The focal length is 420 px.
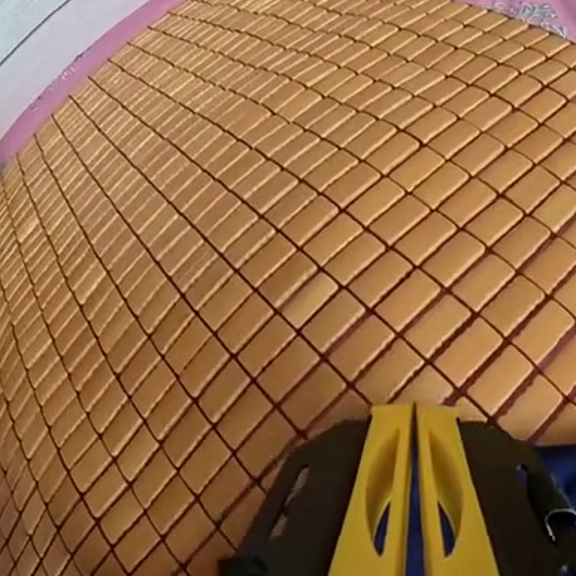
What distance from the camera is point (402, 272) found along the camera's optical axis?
0.825 feet

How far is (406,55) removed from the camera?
1.182ft

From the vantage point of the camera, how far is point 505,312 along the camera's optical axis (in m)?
0.216

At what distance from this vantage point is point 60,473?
0.294 meters

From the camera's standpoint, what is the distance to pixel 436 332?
226 mm

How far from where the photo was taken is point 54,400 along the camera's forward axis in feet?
1.078

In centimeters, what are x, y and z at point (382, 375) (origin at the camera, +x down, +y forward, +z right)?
(4.8, 22.6, 5.2)

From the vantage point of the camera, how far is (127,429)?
28.3 centimetres

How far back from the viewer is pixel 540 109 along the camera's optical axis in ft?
0.911

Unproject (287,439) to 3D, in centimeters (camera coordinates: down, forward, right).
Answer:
(8.5, 23.1, -0.3)

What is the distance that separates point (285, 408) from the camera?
24.0 cm
